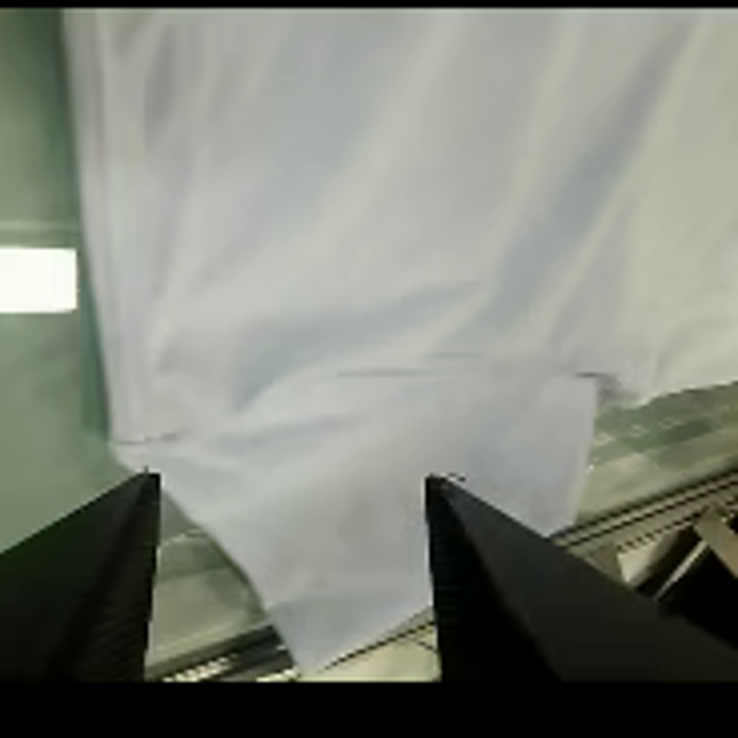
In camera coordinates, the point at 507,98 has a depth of 27.6 cm.
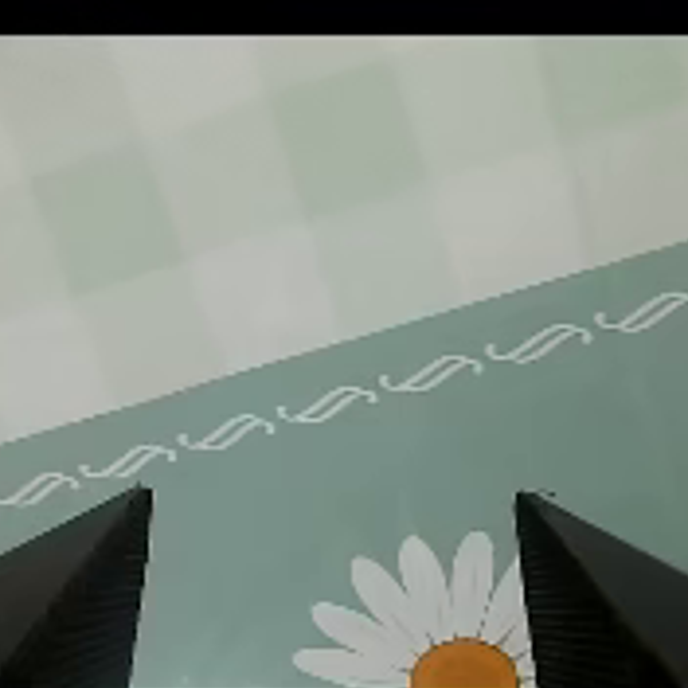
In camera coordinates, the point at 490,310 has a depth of 29.4 cm.
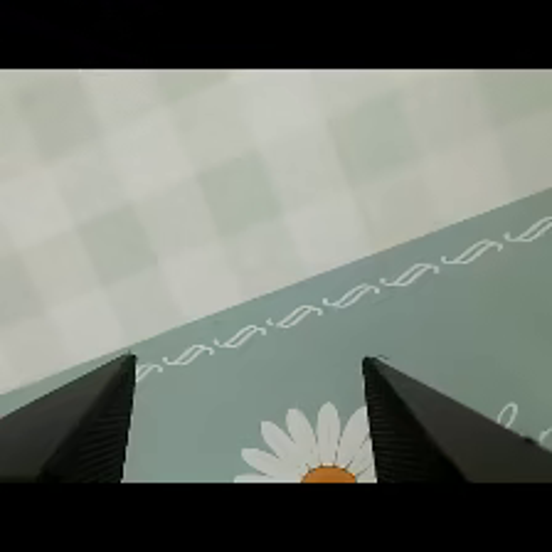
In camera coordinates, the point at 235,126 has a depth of 32.6 cm.
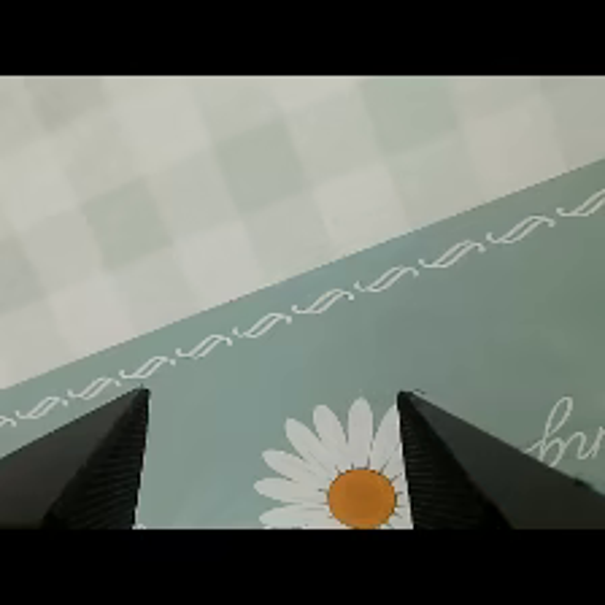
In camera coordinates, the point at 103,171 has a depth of 34.1 cm.
